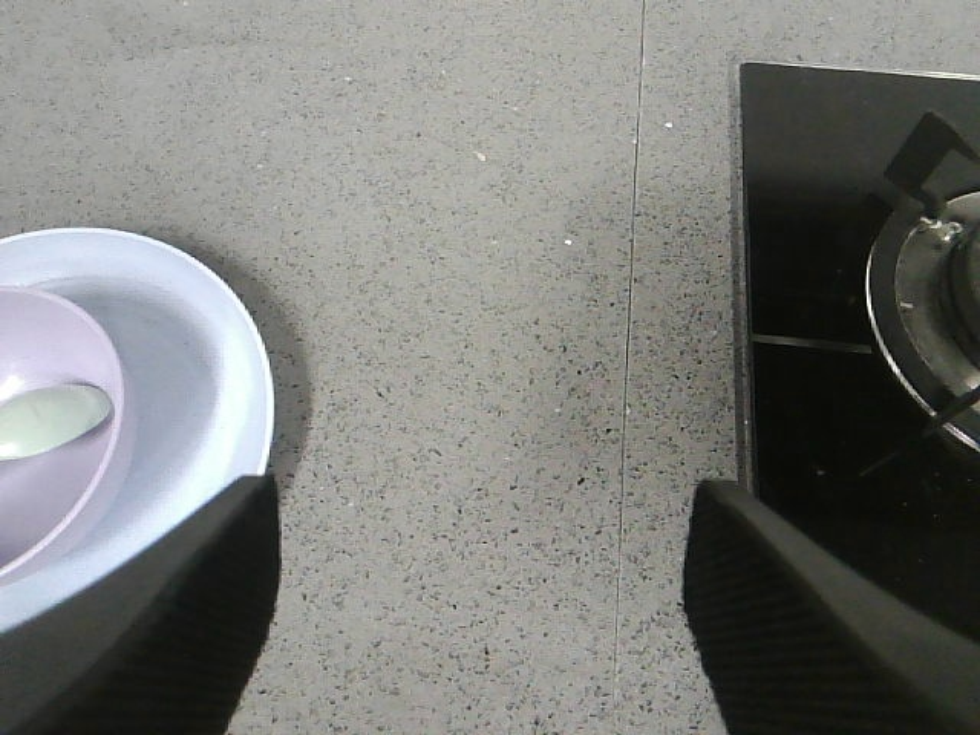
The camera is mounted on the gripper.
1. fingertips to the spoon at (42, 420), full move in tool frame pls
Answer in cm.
Left by 19.6 cm, down by 8.1 cm, forward by 20.3 cm
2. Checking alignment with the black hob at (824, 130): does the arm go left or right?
Right
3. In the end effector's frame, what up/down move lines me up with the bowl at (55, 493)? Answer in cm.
Down by 11.7 cm
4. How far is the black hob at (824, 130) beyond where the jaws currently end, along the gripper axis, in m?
Approx. 0.365 m
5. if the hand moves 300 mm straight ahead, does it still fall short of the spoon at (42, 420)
No
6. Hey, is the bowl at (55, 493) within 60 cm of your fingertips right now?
Yes
